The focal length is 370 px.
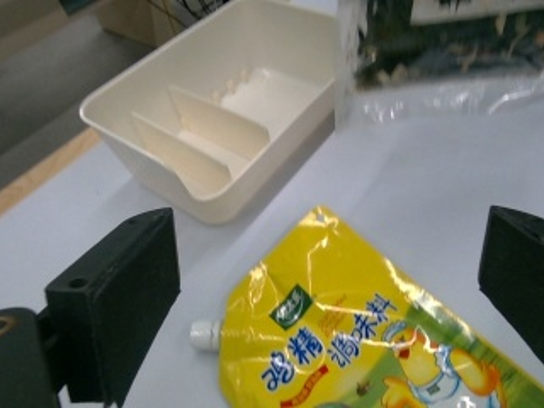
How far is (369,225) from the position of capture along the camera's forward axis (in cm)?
31.5

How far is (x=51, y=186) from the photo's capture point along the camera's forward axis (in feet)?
1.301

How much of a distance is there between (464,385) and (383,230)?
0.432 ft

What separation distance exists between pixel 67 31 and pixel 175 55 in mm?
1998

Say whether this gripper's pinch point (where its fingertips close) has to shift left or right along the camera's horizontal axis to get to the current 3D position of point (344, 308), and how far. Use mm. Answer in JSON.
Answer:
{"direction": "right", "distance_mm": 36}

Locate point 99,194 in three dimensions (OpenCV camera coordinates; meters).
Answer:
(-0.173, -0.009, 0.380)

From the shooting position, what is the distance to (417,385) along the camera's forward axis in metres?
0.217

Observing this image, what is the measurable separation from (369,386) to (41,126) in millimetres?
1643

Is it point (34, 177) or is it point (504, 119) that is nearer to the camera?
point (504, 119)

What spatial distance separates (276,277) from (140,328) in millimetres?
209

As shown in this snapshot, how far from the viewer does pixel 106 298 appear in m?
0.066

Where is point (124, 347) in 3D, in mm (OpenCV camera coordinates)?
(-28, 28, 72)

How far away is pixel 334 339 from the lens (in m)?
0.251

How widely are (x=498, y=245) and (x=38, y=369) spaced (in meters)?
0.094

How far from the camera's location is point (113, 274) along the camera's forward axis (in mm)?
68

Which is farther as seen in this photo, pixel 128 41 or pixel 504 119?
pixel 128 41

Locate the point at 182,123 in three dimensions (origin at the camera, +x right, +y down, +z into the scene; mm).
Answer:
(-96, -88, 406)

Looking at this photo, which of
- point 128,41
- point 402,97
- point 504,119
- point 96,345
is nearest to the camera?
point 96,345

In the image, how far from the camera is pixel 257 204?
345mm

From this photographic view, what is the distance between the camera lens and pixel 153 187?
353 millimetres

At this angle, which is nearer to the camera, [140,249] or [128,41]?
[140,249]

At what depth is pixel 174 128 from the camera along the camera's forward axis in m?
0.401

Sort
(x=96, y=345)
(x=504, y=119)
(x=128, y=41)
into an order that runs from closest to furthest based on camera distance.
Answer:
(x=96, y=345), (x=504, y=119), (x=128, y=41)

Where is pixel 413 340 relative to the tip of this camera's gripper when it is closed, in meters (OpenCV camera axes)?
(0.077, 0.082, 0.123)

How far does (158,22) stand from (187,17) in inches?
6.67

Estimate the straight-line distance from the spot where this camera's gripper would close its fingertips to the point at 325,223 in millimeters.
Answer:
182

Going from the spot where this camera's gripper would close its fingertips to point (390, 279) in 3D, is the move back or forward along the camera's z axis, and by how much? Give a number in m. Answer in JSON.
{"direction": "forward", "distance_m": 0.151}
